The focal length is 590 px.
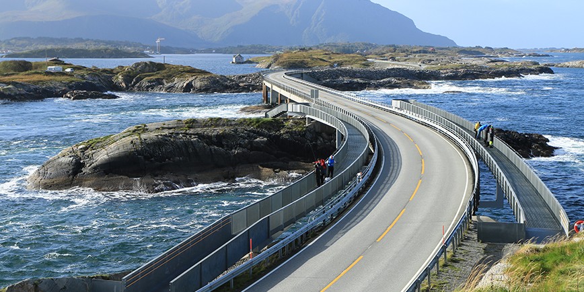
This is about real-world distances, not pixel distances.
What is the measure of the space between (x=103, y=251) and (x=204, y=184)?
53.7ft

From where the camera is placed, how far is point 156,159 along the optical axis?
52688mm

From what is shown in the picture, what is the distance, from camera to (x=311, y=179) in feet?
110

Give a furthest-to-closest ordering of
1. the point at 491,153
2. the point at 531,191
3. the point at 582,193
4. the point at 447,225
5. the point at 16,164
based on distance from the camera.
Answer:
the point at 16,164 > the point at 582,193 > the point at 491,153 > the point at 531,191 > the point at 447,225

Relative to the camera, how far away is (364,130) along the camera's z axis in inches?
1914

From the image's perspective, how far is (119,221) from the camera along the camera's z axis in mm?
42250

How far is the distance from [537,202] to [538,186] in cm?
140

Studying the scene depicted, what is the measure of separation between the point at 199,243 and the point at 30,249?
19498 mm

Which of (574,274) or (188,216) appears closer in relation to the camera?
(574,274)

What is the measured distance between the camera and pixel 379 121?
5806cm

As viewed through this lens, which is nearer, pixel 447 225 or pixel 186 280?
pixel 186 280

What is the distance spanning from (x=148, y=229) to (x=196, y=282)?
21458 mm

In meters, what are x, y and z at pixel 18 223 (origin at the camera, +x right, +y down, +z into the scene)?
(-19.41, 5.51, 42.06)

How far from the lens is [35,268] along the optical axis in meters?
33.9

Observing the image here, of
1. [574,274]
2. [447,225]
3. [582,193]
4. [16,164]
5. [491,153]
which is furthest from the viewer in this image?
[16,164]

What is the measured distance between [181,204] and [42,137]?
40.8m

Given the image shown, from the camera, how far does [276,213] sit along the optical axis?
25594mm

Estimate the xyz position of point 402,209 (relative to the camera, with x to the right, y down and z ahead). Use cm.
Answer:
(545, 315, 2936)

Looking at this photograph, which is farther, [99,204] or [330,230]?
[99,204]

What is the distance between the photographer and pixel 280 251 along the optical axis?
23594 mm

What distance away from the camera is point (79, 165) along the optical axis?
5250 cm

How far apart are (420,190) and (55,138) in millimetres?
58428

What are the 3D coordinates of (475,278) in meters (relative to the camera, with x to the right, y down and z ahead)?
(6.29, 4.54, 20.34)
